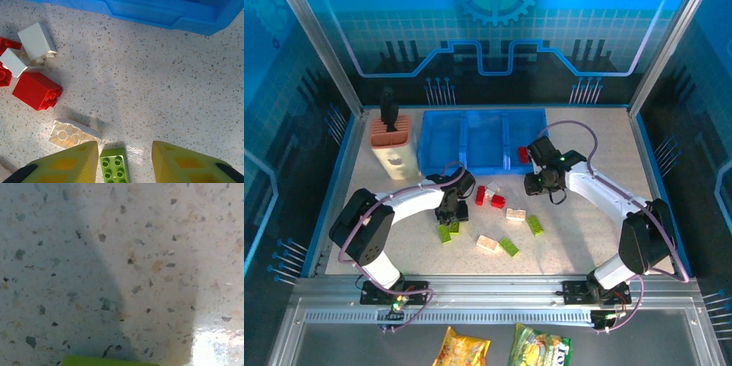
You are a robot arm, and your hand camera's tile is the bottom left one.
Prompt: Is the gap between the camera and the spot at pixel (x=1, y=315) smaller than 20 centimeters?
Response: yes

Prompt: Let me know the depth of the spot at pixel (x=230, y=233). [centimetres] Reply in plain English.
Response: Measured from the camera, the spot at pixel (x=230, y=233) is 8.7 centimeters away.

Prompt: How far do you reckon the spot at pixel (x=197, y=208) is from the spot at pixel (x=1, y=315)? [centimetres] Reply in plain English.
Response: The Euclidean distance from the spot at pixel (x=197, y=208) to the spot at pixel (x=1, y=315) measures 6.6 centimeters.

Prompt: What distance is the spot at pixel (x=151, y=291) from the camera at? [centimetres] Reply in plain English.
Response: The range from the camera to the spot at pixel (x=151, y=291) is 9.0 centimeters.

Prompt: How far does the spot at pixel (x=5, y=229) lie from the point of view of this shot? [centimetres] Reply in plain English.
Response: The spot at pixel (x=5, y=229) appears at a camera distance of 8.1 centimeters.

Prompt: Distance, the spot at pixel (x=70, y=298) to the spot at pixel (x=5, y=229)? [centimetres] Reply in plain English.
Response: distance from the spot at pixel (x=70, y=298) to the spot at pixel (x=5, y=229) is roughly 2.7 centimeters

